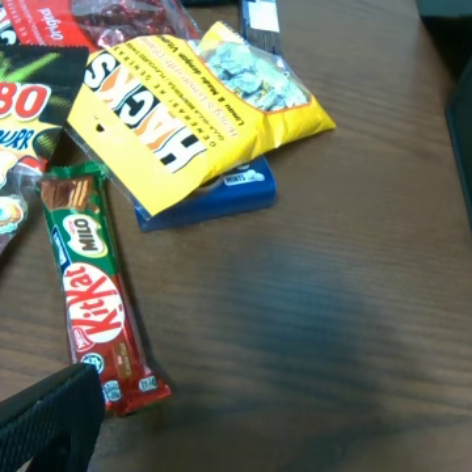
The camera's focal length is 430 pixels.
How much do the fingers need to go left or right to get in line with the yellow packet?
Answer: left 54 millimeters
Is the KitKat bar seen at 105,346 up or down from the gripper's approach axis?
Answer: down
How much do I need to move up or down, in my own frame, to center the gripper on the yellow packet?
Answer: up 36 millimeters
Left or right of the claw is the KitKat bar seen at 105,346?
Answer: left
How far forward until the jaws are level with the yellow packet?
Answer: 154 millimeters
